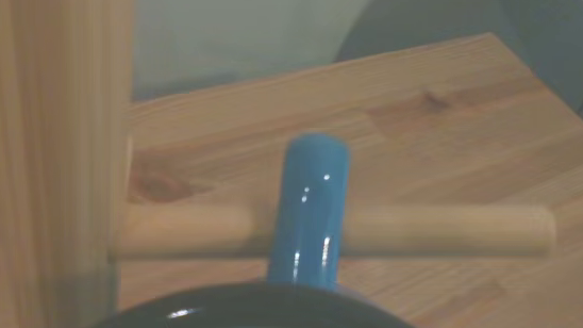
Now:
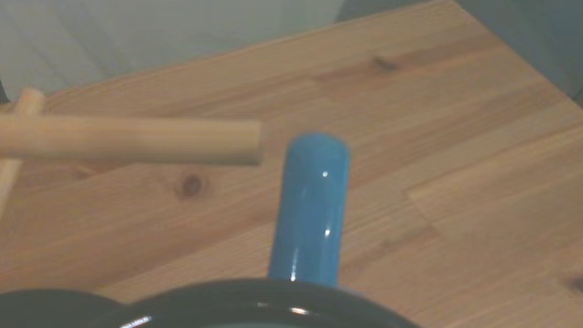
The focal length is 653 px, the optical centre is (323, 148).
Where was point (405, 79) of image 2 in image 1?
[457, 119]
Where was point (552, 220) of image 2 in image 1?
out of view
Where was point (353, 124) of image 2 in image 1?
[410, 165]
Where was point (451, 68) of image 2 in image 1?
[500, 111]
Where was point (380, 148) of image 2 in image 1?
[438, 193]
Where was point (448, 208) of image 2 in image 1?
[511, 264]
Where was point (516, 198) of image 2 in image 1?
[575, 257]
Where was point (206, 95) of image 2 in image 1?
[260, 123]
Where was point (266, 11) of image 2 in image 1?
[279, 19]
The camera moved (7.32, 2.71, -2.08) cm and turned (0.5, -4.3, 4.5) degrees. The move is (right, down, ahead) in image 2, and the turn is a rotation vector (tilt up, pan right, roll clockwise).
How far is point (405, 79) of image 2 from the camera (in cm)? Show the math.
Same point in image 1: (457, 119)
Lens distortion: small
With the camera's turn undone = (457, 119) rotated by (-0.5, 4.3, -4.5) degrees = (506, 112)
Disparity in x = 506 - 405 = 101 px
Pixels from centre = 506 - 323 = 183 px
Depth = (focal length * move right - pixels from centre * move ahead) / disparity = (653 * 7.32 - 183 * (-2.08)) / 101 = (4779.96 - (-380.64)) / 101 = 5160.6 / 101 = 51.1 cm
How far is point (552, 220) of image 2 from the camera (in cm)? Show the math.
Same point in image 1: out of view, so can't triangulate
Depth ~ 42.8 cm
